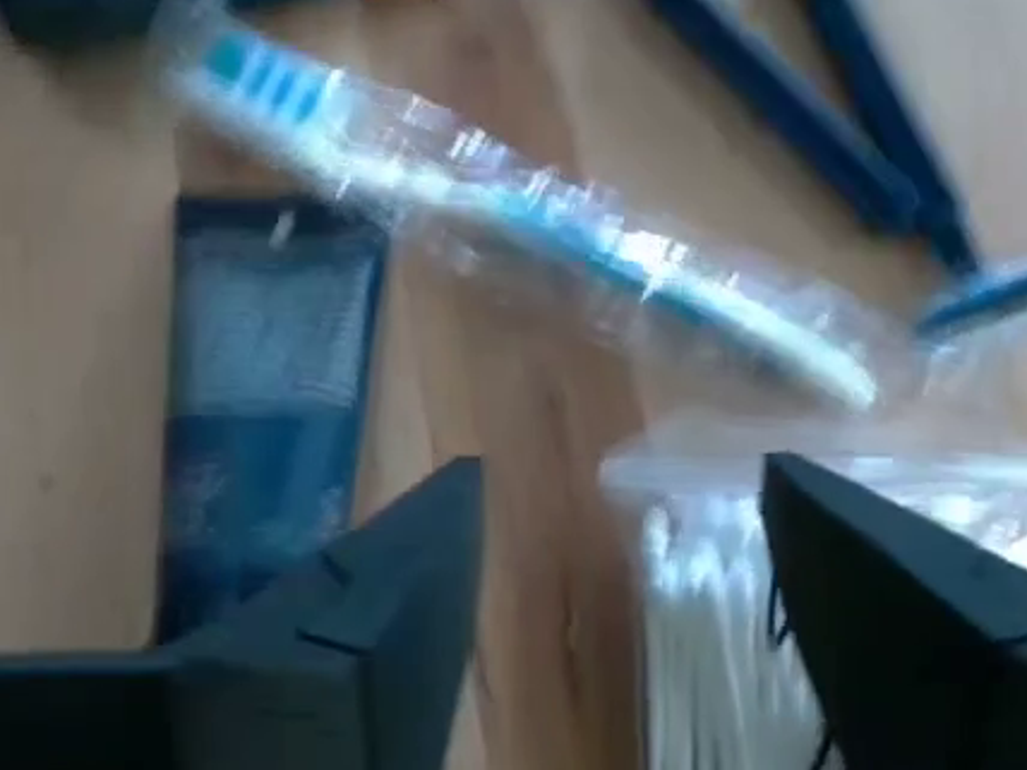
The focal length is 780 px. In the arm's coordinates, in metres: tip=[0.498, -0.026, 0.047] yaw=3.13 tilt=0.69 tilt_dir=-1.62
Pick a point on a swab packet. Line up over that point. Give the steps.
Swab packet: pixel (713, 612)
Where the gripper would land: (607, 516)
Offset right in the image ≈ 0.017 m
Offset up in the image ≈ -0.019 m
Image right, in the arm's axes = (cos(yaw), sin(yaw)) = (cos(3.13), sin(3.13)) = (-1.000, 0.012)
Image up, in the arm's axes = (-sin(yaw), cos(yaw)) = (-0.012, -1.000)
Move = offset right × image right + offset up × image up = 0.017 × (-1.000, 0.012) + (-0.019) × (-0.012, -1.000) = (-0.017, 0.019) m
Target = tip + move = (0.498, -0.026) + (-0.017, 0.019) = (0.481, -0.007) m
Length of the move = √((-0.017)² + 0.019²) = 0.025 m
Already lined up (within 0.02 m)? 0.025 ≥ 0.02, so no
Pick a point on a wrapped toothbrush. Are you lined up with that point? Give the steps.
Wrapped toothbrush: pixel (548, 229)
Where the gripper would land: (607, 516)
Offset right in the image ≈ -0.013 m
Offset up in the image ≈ 0.058 m
Image right, in the arm's axes = (cos(yaw), sin(yaw)) = (cos(3.13), sin(3.13)) = (-1.000, 0.012)
Image up, in the arm's axes = (-sin(yaw), cos(yaw)) = (-0.012, -1.000)
Move = offset right × image right + offset up × image up = -0.013 × (-1.000, 0.012) + 0.058 × (-0.012, -1.000) = (0.012, -0.058) m
Target = tip + move = (0.498, -0.026) + (0.012, -0.058) = (0.510, -0.084) m
Length of the move = √(0.012² + (-0.058)²) = 0.059 m
Lined up (within 0.02 m)? 0.059 ≥ 0.02, so no
